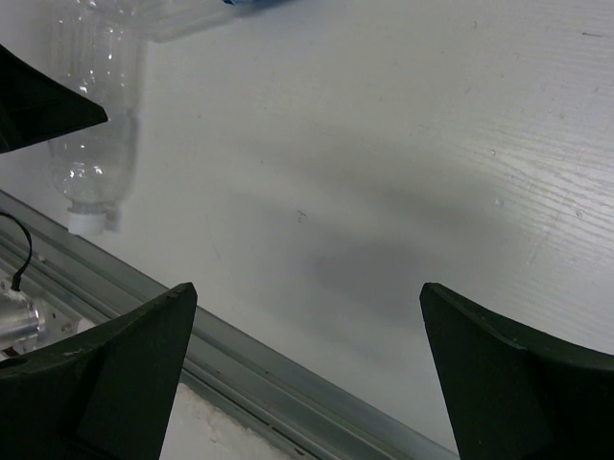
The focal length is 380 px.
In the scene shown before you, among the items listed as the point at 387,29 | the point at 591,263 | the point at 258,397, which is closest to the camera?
the point at 591,263

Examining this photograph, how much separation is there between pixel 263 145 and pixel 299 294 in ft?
0.400

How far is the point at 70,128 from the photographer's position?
0.940 feet

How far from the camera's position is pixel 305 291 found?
11.59 inches

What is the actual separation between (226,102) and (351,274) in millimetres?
175

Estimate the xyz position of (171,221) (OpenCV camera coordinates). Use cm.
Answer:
(-13.1, -1.0, 35.0)

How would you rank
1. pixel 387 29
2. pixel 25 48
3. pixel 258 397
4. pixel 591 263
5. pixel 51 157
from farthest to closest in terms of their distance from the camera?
pixel 25 48
pixel 51 157
pixel 258 397
pixel 387 29
pixel 591 263

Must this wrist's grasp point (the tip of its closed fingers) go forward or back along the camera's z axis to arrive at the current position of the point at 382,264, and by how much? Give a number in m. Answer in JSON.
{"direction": "forward", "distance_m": 0.118}

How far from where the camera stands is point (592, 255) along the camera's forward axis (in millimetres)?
212

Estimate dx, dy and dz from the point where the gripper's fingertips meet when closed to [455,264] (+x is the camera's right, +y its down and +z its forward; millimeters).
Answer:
(95, -2, 96)

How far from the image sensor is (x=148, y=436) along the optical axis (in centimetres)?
10.7

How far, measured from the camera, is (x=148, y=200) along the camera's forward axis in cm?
36.0

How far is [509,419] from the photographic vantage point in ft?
0.272

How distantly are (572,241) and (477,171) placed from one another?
0.067 m

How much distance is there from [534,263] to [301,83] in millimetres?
201

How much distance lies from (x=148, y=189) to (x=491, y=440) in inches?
13.66

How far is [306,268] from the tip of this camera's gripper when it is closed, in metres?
0.144

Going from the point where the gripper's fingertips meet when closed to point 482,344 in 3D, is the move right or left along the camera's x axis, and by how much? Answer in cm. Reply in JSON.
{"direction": "right", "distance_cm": 4.6}

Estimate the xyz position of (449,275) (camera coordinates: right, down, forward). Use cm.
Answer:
(9.0, 2.8, 24.7)

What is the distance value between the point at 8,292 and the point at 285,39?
42.6cm

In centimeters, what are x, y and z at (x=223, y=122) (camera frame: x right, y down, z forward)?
(-7.4, -9.3, 31.6)

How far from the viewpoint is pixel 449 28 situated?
236mm

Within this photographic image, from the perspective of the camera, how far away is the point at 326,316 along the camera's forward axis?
0.288 m

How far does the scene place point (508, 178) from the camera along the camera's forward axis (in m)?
0.228

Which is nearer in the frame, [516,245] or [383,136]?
[516,245]

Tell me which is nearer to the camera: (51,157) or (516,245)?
(516,245)

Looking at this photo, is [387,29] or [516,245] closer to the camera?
[516,245]
